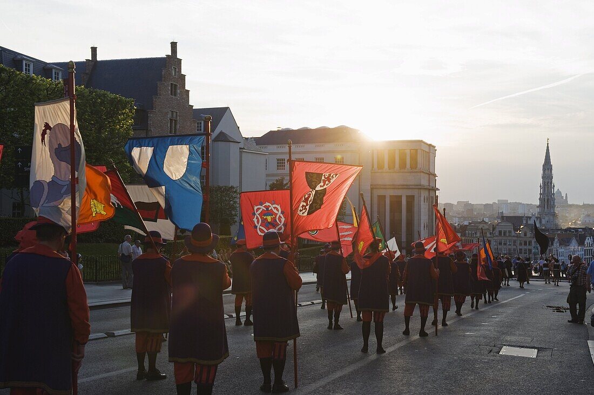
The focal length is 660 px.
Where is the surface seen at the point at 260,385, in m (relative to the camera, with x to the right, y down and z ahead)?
(-0.49, 2.49, 8.70)

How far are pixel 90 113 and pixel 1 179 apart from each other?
7535mm

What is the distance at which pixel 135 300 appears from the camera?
368 inches

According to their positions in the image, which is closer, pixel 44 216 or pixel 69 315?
pixel 69 315

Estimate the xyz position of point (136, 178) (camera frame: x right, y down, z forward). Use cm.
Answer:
(-1223, -142, 5006)

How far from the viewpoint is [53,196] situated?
28.3 feet

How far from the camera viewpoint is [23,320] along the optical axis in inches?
214

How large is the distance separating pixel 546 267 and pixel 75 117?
45174 millimetres

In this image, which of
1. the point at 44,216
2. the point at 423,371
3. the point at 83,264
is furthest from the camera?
the point at 83,264

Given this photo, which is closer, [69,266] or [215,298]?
[69,266]

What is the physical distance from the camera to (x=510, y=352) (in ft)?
39.3

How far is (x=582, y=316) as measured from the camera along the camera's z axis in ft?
58.3

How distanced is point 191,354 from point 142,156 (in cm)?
469

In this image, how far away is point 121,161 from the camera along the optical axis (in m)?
42.3

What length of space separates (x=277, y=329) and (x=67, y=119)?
3.95 metres

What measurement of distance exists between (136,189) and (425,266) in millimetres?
6264

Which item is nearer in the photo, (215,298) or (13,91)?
(215,298)

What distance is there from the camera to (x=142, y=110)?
5819cm

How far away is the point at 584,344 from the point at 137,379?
916cm

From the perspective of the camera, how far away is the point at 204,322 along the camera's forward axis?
707 centimetres

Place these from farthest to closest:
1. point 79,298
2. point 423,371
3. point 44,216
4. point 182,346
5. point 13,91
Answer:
point 13,91 > point 423,371 > point 44,216 > point 182,346 > point 79,298

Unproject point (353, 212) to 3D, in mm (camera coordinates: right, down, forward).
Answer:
(1738, 474, 20188)

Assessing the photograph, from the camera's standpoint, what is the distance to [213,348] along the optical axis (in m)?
7.01
